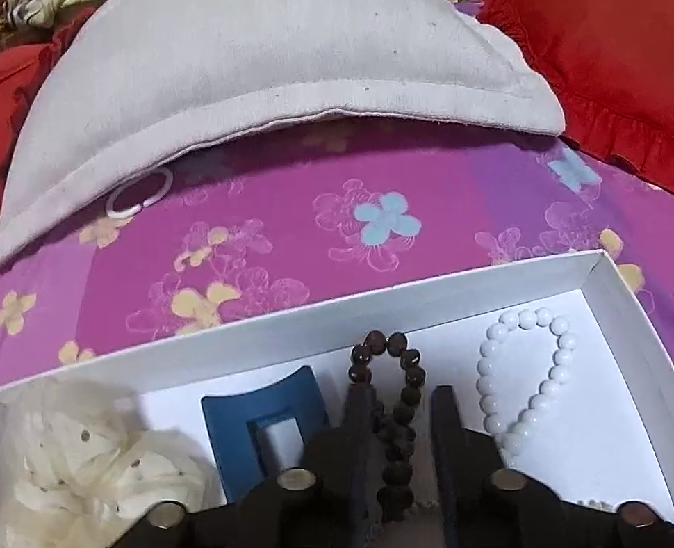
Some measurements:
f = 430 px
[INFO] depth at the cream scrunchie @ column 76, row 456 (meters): 0.141
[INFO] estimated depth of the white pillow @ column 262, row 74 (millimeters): 226
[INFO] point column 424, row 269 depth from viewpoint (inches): 8.7
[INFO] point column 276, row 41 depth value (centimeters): 22.3
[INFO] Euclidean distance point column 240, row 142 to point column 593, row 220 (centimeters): 24.1
